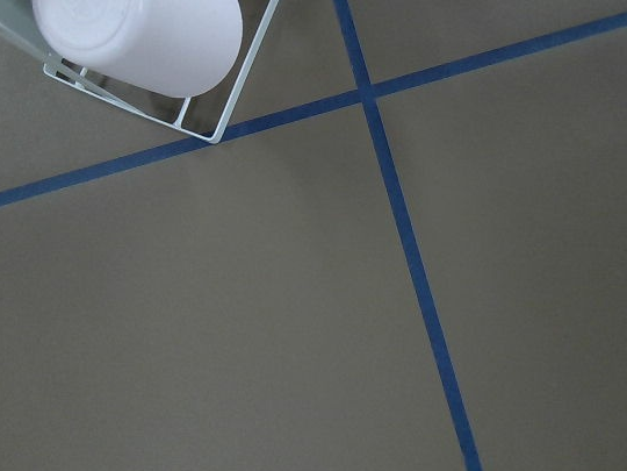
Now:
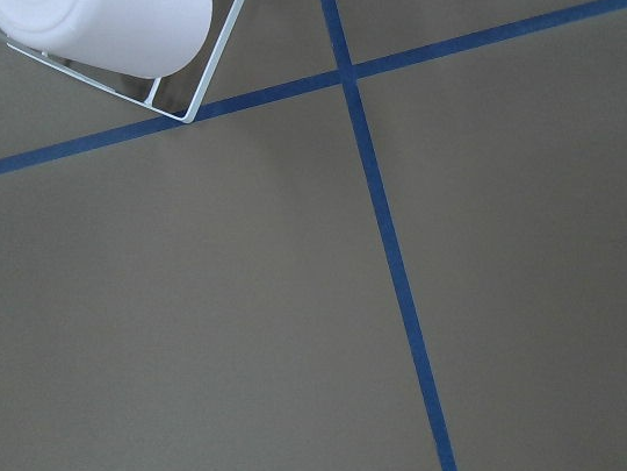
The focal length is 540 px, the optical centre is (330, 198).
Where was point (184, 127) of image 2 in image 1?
[211, 147]
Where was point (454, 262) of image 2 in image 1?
[476, 272]
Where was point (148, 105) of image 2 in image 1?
[176, 126]
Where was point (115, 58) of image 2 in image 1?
[155, 75]
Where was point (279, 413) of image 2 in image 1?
[306, 427]
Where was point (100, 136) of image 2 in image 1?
[131, 157]
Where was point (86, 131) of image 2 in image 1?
[117, 153]
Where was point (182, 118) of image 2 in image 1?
[210, 138]
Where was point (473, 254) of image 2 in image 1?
[494, 264]
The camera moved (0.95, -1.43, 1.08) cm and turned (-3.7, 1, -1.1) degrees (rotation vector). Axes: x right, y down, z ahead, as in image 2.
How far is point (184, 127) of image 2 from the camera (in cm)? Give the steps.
In image 1: (211, 147)
Lens distortion: small
Without the rotation = (211, 147) rotated by (3.7, -1, 1.1) degrees = (201, 109)
Parallax in y = 109 - 127 = -18 px
Pixels from centre = 109 - 198 = -89 px
Depth = (focal length * move down - pixels from centre * move ahead) / parallax = (540 * (-1.43) - (-89) * 1.08) / (-18) = (-772.2 - (-96.12)) / (-18) = -676.08 / (-18) = 37.6 cm
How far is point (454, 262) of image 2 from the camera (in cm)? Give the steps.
In image 1: (476, 272)
Lens distortion: small
Without the rotation = (476, 272) rotated by (3.7, -1, 1.1) degrees = (464, 239)
Parallax in y = 239 - 262 = -23 px
Pixels from centre = 239 - 198 = 41 px
Depth = (focal length * move down - pixels from centre * move ahead) / parallax = (540 * (-1.43) - 41 * 1.08) / (-23) = (-772.2 - 44.28) / (-23) = -816.48 / (-23) = 35.5 cm
